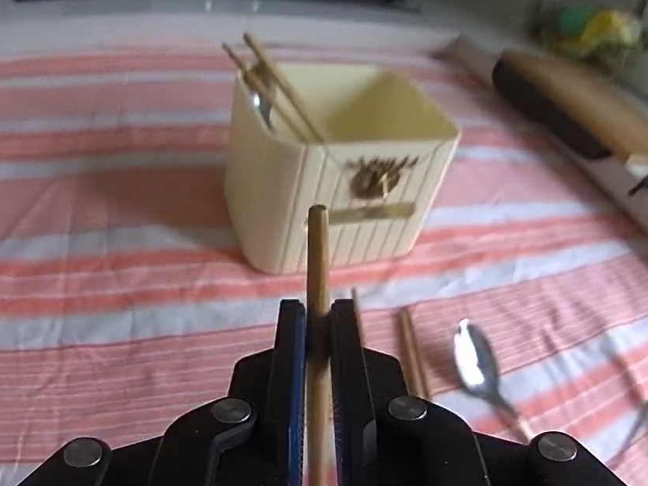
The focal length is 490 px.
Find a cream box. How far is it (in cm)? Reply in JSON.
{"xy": [340, 174], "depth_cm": 33.0}
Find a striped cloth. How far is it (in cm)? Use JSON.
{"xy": [43, 300], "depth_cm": 30.5}
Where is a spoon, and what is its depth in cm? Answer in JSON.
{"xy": [481, 374], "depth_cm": 32.7}
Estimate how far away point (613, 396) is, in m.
0.330
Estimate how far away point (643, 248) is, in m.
0.506
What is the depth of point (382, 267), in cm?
40.8
